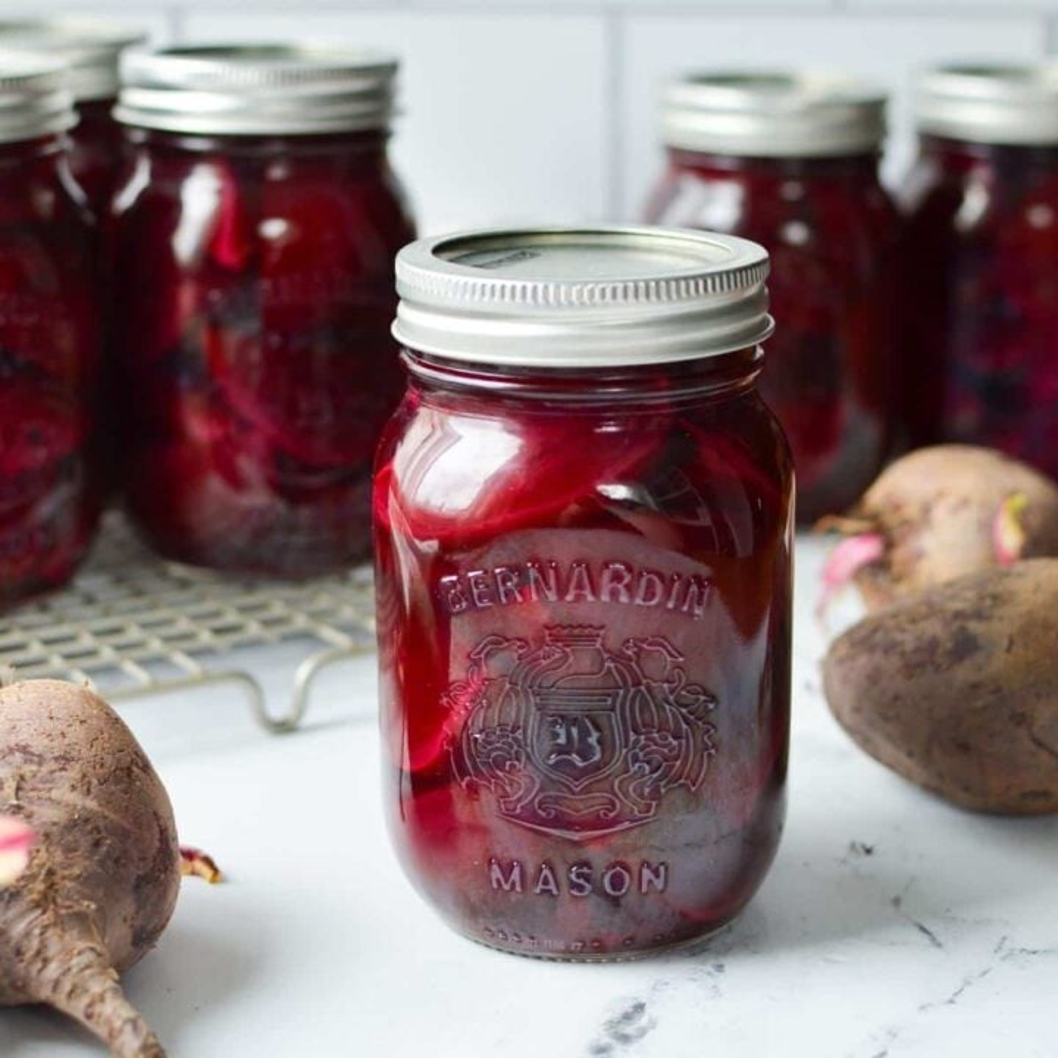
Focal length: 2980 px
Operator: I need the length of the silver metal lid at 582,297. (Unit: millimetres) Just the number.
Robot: 69
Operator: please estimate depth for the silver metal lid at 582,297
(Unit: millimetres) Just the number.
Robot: 553
